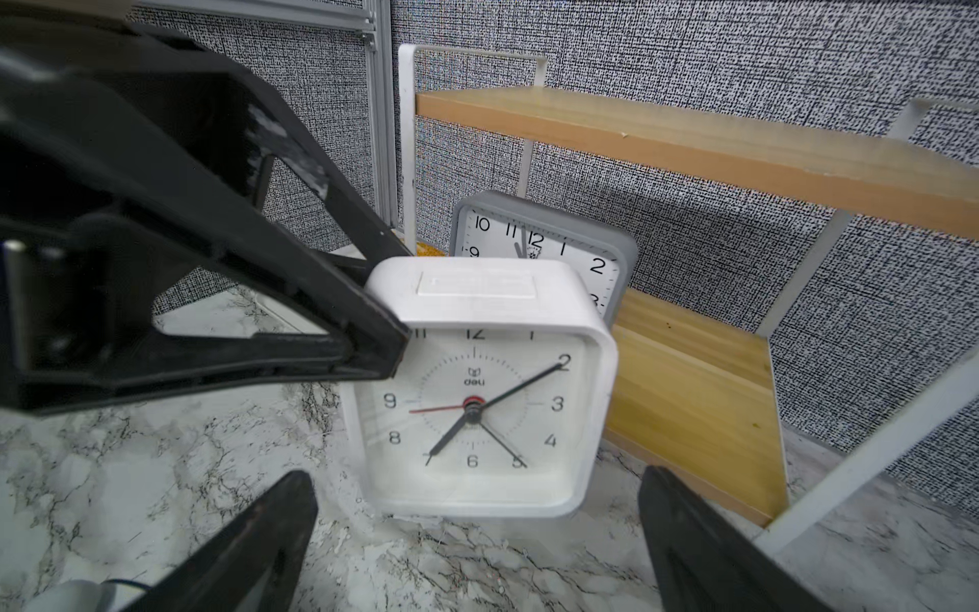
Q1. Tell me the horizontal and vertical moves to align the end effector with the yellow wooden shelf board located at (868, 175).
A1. right by 15.5 cm, then up by 6.7 cm

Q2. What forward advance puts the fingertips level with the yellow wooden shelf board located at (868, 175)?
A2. 8.1 cm

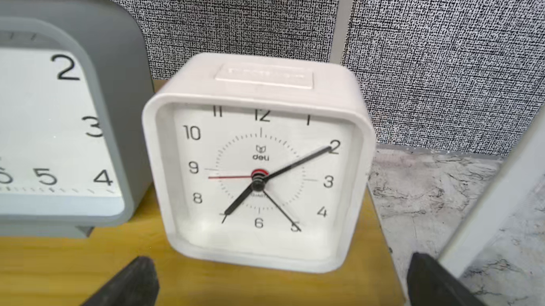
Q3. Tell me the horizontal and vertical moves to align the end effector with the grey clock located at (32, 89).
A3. left by 10.7 cm, then up by 4.8 cm

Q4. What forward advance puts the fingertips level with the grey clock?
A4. 4.4 cm

